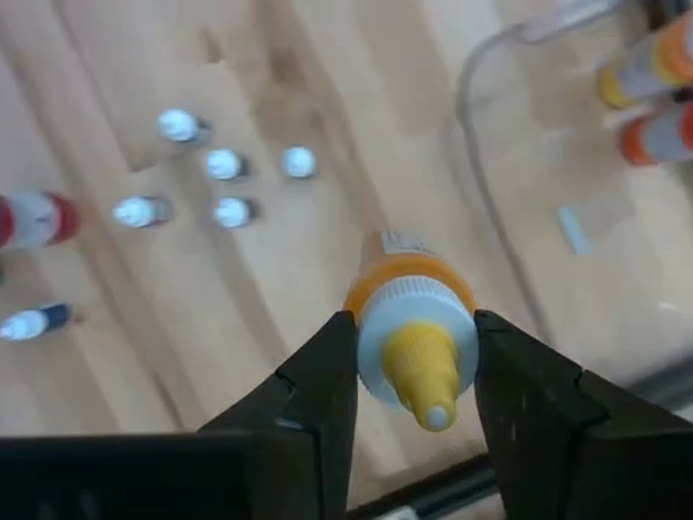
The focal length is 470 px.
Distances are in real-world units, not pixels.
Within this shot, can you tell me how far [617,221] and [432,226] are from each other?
0.430 feet

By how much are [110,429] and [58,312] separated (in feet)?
0.292

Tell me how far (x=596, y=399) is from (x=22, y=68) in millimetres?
383

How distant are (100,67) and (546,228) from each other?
1.044 ft

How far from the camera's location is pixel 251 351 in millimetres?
330

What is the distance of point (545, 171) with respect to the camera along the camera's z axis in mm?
314

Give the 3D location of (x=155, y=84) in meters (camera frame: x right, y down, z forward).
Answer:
(-0.126, -0.116, 0.316)

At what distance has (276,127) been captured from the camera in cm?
31.6

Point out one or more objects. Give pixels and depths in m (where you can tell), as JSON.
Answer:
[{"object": "clear container", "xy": [569, 188]}, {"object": "pale cap collar", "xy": [412, 299], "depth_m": 0.096}]

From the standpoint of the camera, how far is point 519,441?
0.269 feet

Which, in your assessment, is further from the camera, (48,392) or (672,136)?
(48,392)

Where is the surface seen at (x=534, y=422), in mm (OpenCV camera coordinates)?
(31, 27, 75)

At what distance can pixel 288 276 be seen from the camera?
1.067 feet

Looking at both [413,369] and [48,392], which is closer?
[413,369]

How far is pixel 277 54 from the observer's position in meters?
0.312

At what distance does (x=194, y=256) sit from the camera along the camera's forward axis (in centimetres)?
32.6

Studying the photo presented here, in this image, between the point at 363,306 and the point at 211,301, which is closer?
the point at 363,306

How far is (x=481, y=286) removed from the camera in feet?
1.052
